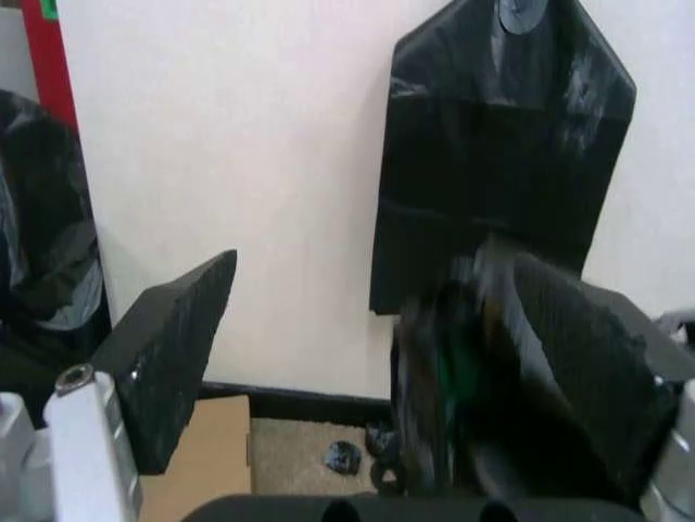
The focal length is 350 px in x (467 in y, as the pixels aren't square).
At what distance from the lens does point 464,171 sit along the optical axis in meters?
0.47

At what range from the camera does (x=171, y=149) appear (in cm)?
51.9

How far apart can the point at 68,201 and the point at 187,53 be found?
0.965ft

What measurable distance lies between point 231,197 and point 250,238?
0.183 feet

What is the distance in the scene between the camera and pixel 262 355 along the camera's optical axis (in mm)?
628

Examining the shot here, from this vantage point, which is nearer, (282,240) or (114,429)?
(114,429)

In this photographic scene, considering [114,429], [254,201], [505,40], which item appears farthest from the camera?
[254,201]

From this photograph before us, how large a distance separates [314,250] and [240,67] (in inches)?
8.88

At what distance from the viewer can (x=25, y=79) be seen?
26.14 inches

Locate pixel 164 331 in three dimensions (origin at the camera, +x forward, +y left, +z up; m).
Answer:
(0.082, 0.043, -0.012)

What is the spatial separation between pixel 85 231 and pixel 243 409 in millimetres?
326

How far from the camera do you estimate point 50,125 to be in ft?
2.05

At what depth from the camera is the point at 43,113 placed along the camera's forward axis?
0.62 m

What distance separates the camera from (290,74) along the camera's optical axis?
19.09 inches

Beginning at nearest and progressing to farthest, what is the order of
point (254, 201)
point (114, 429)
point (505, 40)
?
point (114, 429)
point (505, 40)
point (254, 201)

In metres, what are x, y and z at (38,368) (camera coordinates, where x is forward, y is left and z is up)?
(0.491, 0.438, -0.112)

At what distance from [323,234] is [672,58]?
1.662 feet

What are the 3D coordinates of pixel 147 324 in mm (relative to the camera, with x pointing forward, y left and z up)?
(83, 48, -11)

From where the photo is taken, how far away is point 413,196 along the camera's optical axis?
0.48 meters

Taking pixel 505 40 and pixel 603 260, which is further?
pixel 603 260

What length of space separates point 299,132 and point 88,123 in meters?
0.31

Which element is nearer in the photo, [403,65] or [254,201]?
[403,65]

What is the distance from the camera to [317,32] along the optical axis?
1.536ft
